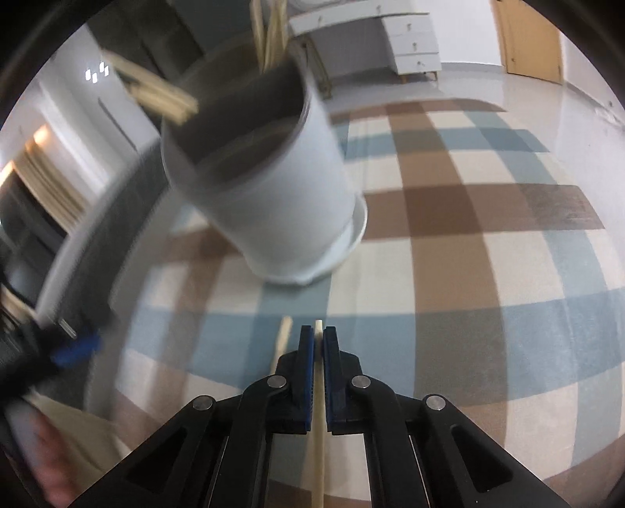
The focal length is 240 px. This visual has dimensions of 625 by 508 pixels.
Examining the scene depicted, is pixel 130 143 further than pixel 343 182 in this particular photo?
Yes

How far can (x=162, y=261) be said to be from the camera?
303 mm

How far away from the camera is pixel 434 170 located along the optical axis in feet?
0.689

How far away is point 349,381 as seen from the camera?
0.076m

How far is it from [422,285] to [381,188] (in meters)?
0.112

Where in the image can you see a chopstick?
(318, 410)

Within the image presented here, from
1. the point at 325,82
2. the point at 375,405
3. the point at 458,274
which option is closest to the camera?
the point at 375,405

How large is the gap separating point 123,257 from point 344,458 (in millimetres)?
814

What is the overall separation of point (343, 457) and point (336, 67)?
2292mm

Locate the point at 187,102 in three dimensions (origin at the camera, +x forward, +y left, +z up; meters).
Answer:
(0.130, 0.101, 0.130)

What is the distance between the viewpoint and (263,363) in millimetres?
165

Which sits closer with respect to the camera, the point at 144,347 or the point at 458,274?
the point at 458,274

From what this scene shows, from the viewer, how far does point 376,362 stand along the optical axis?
14.0 cm

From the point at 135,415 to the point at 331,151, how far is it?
1.052ft

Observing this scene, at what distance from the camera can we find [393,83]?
51.50 inches

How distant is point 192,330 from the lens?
8.19 inches

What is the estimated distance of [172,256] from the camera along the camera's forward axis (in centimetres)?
29.6

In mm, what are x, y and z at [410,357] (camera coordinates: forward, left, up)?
(134, -56, -53)
